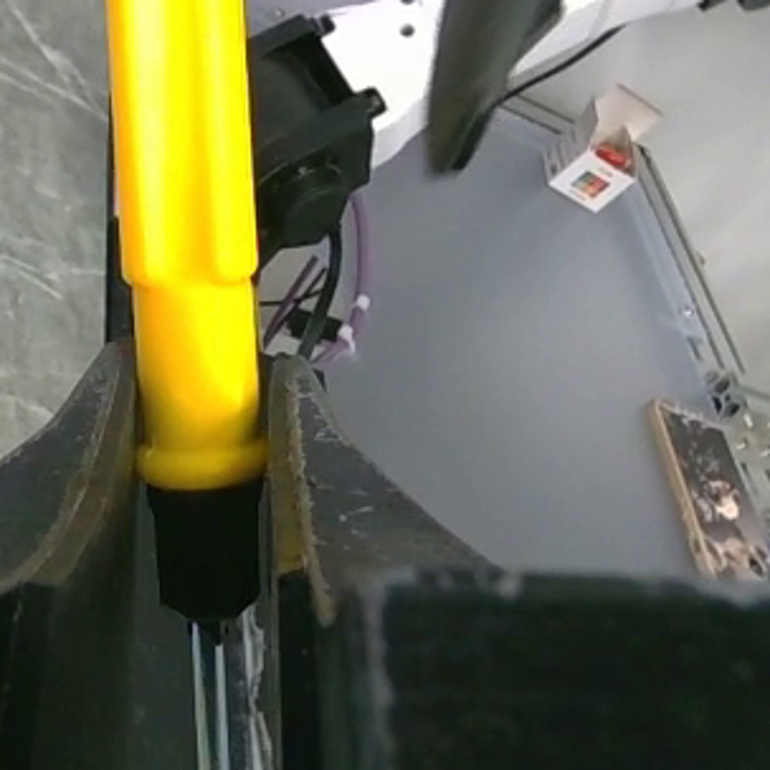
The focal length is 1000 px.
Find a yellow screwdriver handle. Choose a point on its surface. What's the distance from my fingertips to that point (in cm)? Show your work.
Where the fingertips would meet: at (218, 375), depth ≈ 14.9 cm
Yellow screwdriver handle: at (178, 79), depth ≈ 11.9 cm
Forward = object depth − fingertip depth = 11.9 − 14.9 = -3.0 cm
Right of the fingertips ≈ -0.4 cm
Down from the fingertips ≈ -3.9 cm
Straight-line distance = √(forward² + right² + down²) = √((-3.0)² + (-0.4)² + (-3.9)²) = 4.9 cm
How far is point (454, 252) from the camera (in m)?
0.703
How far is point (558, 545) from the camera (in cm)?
57.8
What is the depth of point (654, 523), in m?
0.641
